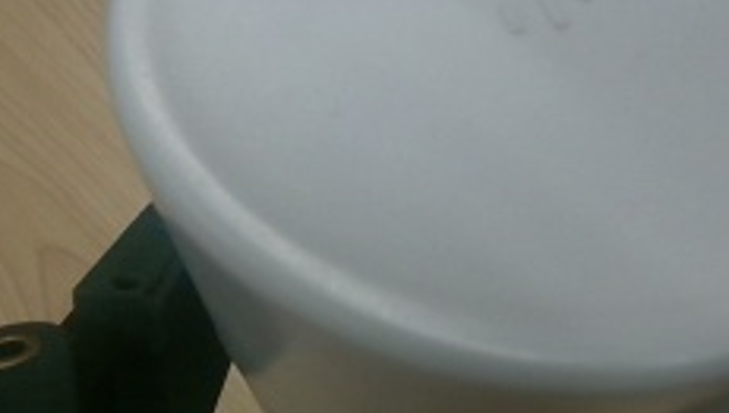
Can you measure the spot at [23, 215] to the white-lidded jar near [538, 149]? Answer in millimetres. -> 215mm.
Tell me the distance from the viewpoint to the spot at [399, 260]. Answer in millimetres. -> 50mm.
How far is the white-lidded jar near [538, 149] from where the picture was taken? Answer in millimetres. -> 54mm.
